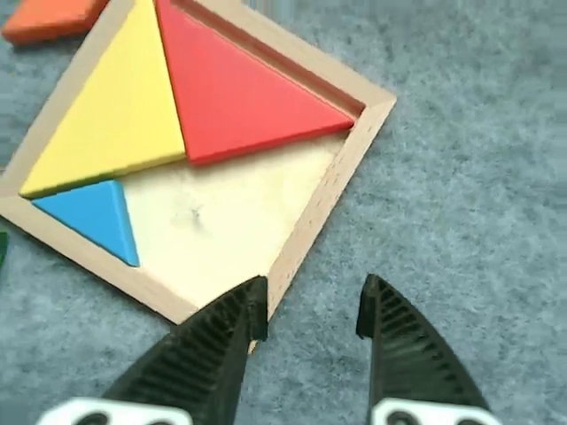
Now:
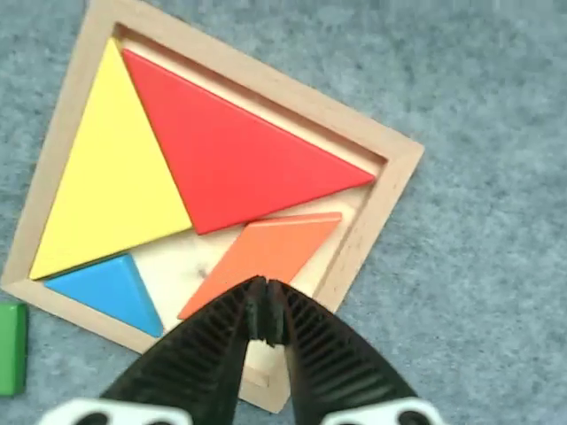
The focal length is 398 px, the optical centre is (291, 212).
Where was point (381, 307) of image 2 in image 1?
[354, 255]
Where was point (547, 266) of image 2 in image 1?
[504, 226]
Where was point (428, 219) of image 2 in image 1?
[398, 173]
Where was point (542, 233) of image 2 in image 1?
[499, 196]
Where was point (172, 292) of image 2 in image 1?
[155, 222]
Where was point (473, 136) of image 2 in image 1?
[438, 106]
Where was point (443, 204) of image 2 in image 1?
[412, 163]
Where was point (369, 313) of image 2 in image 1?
[343, 261]
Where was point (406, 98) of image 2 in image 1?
[385, 71]
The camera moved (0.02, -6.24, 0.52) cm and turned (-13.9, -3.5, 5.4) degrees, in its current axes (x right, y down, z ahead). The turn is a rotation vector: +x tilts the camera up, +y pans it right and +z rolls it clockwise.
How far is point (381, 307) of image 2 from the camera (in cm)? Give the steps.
Match in image 1: (354, 255)
Lens distortion: small
Without the rotation = (354, 255) rotated by (13.9, 3.5, -5.4) degrees = (379, 151)
Parallax in y = 151 − 307 = -156 px
Pixels from centre = 151 − 212 = -61 px
Depth = (focal length × move down − pixels from centre × move ahead) / parallax = (398 × (-6.24) − (-61) × 0.52) / (-156) = (-2483.52 − (-31.72)) / (-156) = -2451.8 / (-156) = 15.7 cm
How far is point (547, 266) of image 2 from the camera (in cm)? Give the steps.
Match in image 1: (504, 226)
Lens distortion: small
Without the rotation = (504, 226) rotated by (13.9, 3.5, -5.4) degrees = (539, 104)
Parallax in y = 104 − 266 = -162 px
Pixels from centre = 104 − 212 = -108 px
Depth = (focal length × move down − pixels from centre × move ahead) / parallax = (398 × (-6.24) − (-108) × 0.52) / (-162) = (-2483.52 − (-56.16)) / (-162) = -2427.36 / (-162) = 15.0 cm
